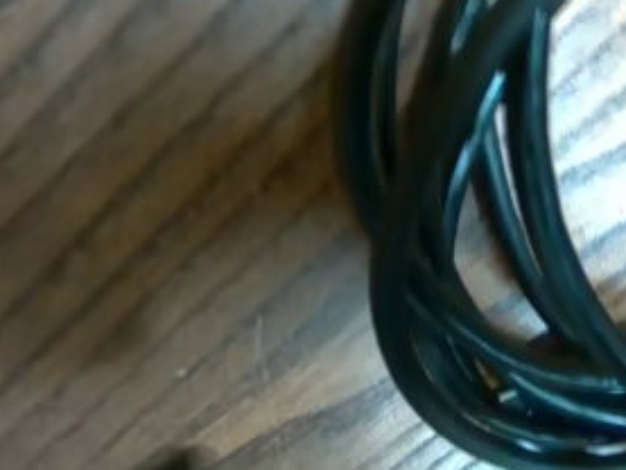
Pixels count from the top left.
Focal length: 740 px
(1) How far away does the spot at pixel (362,378) sit from the point where this was shot (cm)?
Solution: 12.7
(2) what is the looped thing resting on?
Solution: a wood-grain surface
(3) Depth estimate for the coil seen at (455,367), please. Use cm.
Solution: 11.1
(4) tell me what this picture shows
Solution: it's a blurry close-up of a shiny black cable looped into a coil on a brown wood-grain surface.
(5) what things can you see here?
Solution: a coiled black cable and a wood-grain surface, plus a blurry dark spot at the bottom edge.
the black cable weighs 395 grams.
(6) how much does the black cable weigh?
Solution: the black cable weighs 395 grams.
(7) Measure the coil seen at (455,367) to the spot at pixel (457,59), straight line. Use cm.
Solution: 4.7
